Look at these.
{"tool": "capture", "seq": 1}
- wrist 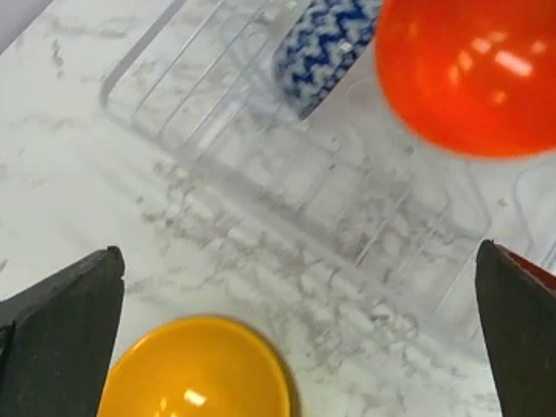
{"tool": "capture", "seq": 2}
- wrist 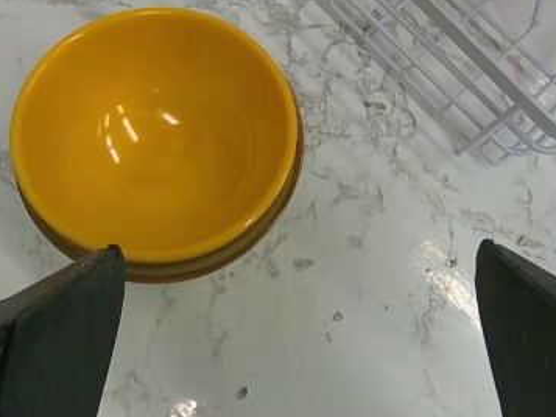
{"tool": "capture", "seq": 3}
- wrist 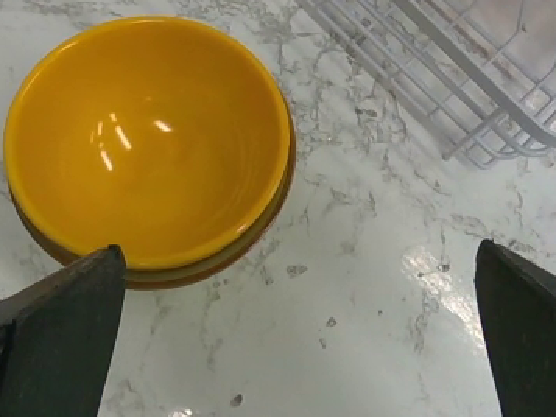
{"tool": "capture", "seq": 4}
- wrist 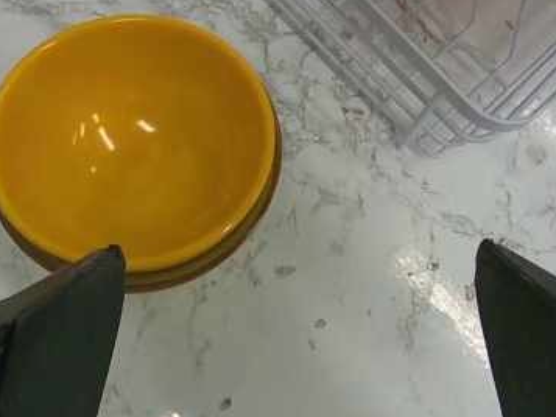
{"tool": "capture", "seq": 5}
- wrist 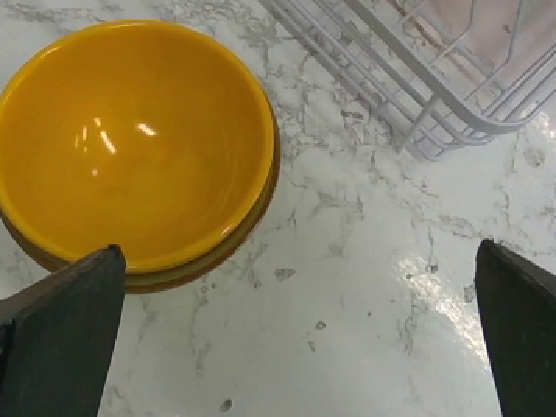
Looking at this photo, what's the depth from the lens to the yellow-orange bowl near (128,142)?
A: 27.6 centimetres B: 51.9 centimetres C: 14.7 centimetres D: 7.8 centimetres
A: 27.6 centimetres
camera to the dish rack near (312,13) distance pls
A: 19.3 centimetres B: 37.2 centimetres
B: 37.2 centimetres
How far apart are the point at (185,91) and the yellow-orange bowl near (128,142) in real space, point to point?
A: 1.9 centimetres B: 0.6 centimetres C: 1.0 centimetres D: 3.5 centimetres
D: 3.5 centimetres
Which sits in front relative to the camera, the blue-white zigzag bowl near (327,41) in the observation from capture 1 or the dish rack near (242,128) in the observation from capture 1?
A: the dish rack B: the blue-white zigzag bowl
B: the blue-white zigzag bowl
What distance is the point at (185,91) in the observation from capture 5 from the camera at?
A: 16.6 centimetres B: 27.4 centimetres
B: 27.4 centimetres
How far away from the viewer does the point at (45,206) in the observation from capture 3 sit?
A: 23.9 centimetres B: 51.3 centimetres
A: 23.9 centimetres
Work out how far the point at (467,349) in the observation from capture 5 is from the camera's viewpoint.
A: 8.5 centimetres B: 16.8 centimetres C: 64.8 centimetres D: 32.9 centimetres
D: 32.9 centimetres
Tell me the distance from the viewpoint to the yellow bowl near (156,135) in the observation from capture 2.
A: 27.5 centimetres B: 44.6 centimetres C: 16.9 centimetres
A: 27.5 centimetres
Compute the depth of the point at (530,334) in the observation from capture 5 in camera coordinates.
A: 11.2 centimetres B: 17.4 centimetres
A: 11.2 centimetres
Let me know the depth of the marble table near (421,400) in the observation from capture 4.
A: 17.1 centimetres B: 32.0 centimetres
B: 32.0 centimetres
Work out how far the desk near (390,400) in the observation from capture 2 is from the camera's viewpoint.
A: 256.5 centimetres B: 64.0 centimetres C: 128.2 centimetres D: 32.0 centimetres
D: 32.0 centimetres
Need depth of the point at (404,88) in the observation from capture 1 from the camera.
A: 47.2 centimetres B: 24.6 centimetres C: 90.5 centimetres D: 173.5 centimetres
B: 24.6 centimetres
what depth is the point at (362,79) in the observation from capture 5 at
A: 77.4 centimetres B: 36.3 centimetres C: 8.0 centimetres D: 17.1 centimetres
B: 36.3 centimetres
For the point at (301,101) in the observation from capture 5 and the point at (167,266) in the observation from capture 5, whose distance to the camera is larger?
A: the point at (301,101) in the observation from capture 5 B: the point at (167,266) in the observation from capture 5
A: the point at (301,101) in the observation from capture 5
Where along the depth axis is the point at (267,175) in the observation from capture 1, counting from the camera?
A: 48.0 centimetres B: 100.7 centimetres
A: 48.0 centimetres
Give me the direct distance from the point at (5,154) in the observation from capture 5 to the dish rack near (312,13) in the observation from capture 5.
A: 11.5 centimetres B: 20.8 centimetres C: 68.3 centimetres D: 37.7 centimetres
B: 20.8 centimetres
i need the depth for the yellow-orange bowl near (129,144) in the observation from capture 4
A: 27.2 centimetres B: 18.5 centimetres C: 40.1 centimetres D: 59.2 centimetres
A: 27.2 centimetres
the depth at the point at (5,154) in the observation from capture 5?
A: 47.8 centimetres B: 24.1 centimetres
B: 24.1 centimetres
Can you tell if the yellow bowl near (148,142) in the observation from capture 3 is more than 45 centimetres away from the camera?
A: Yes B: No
B: No
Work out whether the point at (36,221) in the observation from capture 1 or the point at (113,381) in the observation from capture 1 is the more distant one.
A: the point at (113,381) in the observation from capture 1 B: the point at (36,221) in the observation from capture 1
B: the point at (36,221) in the observation from capture 1
